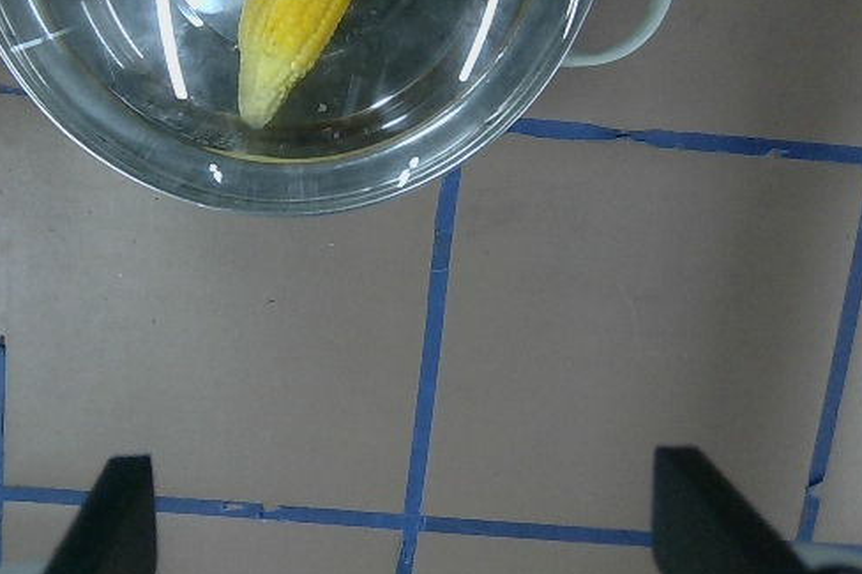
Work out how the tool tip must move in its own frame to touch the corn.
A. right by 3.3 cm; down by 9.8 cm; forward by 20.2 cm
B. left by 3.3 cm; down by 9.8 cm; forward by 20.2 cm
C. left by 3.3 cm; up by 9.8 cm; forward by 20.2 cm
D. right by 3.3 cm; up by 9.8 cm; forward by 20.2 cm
C
